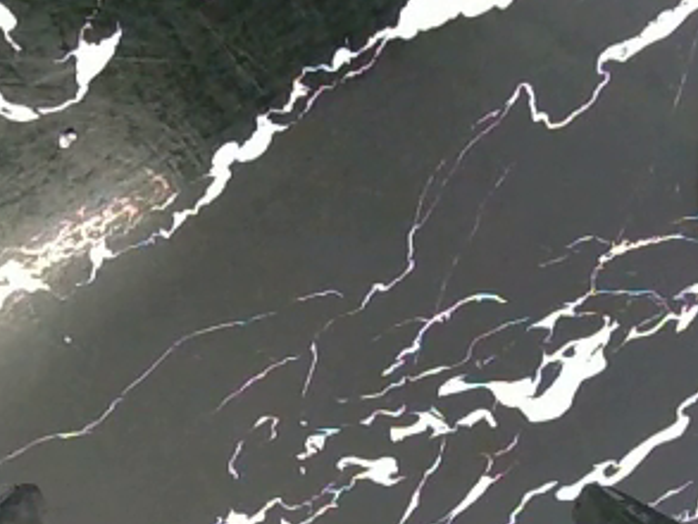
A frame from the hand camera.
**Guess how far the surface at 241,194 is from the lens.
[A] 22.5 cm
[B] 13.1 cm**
[A] 22.5 cm

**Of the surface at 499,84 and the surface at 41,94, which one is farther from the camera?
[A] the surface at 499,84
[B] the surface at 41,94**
[A] the surface at 499,84

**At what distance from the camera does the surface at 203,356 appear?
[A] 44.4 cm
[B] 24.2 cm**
[B] 24.2 cm

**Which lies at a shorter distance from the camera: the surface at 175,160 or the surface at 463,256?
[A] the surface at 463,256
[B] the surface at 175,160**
[B] the surface at 175,160

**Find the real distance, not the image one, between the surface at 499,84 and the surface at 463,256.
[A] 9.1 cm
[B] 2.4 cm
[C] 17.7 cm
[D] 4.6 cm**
[D] 4.6 cm

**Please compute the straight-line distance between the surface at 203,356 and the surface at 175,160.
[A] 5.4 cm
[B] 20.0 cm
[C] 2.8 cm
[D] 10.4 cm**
[A] 5.4 cm

